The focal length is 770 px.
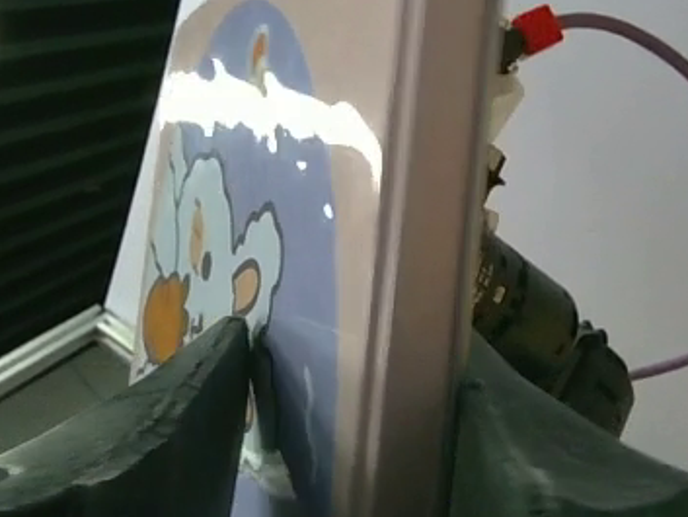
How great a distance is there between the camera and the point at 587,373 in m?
0.38

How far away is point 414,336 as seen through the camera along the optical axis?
0.11 m

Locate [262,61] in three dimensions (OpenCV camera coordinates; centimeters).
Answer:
(-1.8, -4.3, 16.6)

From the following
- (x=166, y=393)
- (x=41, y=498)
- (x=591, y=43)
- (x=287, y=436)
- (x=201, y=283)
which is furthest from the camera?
(x=591, y=43)

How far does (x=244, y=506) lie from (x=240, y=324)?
0.118 ft

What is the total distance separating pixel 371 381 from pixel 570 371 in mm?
294

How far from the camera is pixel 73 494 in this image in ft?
0.22

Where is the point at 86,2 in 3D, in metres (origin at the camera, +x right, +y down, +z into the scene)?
(-0.733, -0.729, 2.182)

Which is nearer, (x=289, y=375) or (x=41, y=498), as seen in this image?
(x=41, y=498)

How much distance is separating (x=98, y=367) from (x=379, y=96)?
99.3cm

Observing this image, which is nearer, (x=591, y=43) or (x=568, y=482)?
(x=568, y=482)

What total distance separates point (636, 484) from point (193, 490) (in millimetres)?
56

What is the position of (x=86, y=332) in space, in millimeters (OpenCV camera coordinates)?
(-346, 99, 1050)

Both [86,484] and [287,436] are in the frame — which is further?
[287,436]

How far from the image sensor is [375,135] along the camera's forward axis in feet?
0.36

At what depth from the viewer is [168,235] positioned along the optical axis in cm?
24.2

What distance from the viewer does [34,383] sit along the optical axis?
3.269ft

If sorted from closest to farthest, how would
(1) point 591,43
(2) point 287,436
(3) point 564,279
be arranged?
(2) point 287,436 → (1) point 591,43 → (3) point 564,279

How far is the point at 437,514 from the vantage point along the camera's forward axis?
11.0 cm

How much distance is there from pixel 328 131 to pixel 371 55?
0.059 feet

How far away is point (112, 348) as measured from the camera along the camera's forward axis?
105.2 centimetres

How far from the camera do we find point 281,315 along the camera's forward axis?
13.8 cm
